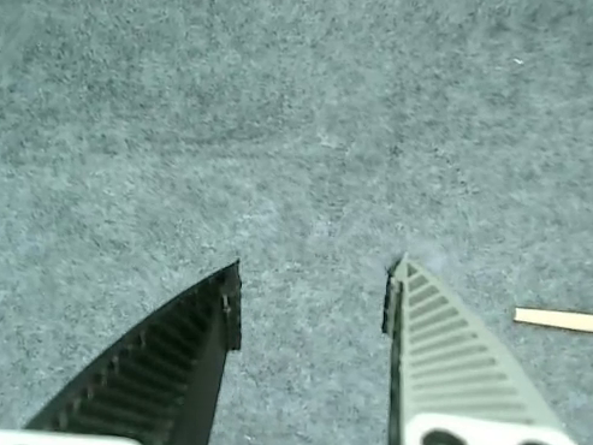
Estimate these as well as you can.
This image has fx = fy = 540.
More than 0.09m between the camera and the spot at <69, 263>?
yes
I need the actual distance from the spot at <395, 129> to the spot at <113, 11>, not the on-screen one. Answer in metres. Round it.
0.11
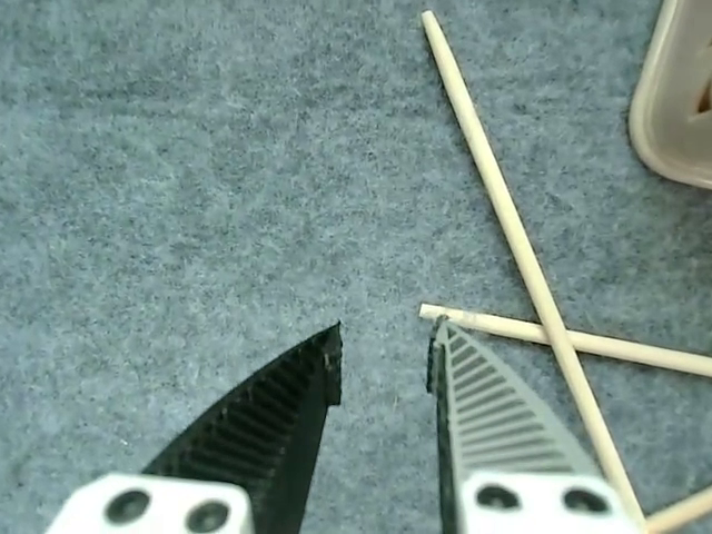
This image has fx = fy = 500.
More than 0.23m between the camera and the spot at <267, 104>?
no
I need the actual distance from the spot at <174, 355> to the spot at <190, 511>, not the on-screen one. Answer in metres. Round it.
0.11
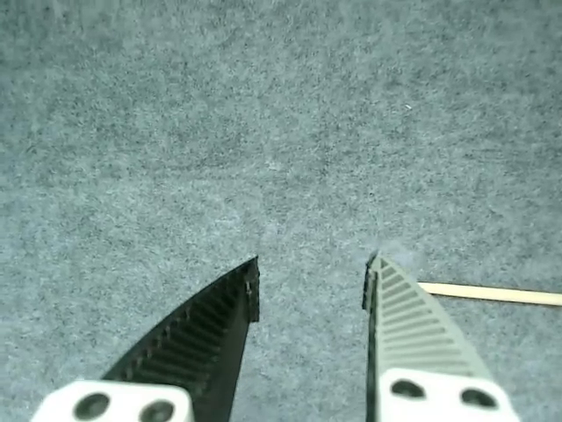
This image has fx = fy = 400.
More than 0.4m between the camera and the spot at <99, 54>?
no
I need the actual distance from the spot at <185, 374> to the spot at <64, 48>, not the on-screen one. Answer in metres. Round it.
0.17
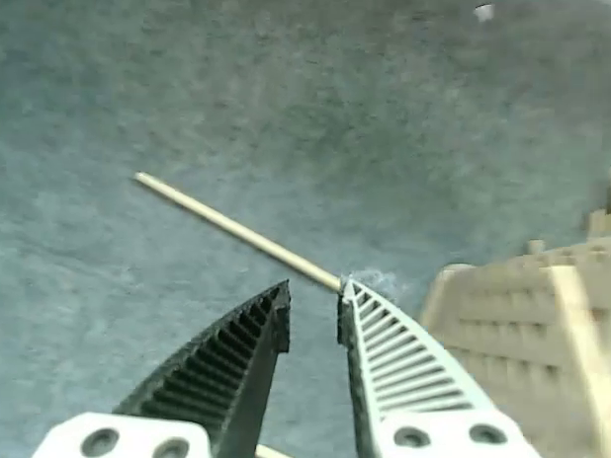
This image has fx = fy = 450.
More than 0.16m between the camera and the spot at <206, 319>?
yes
I need the actual distance from the spot at <579, 128> to the spot at <13, 309>, not the on-screen one. Answer in metres. Round it.
0.39
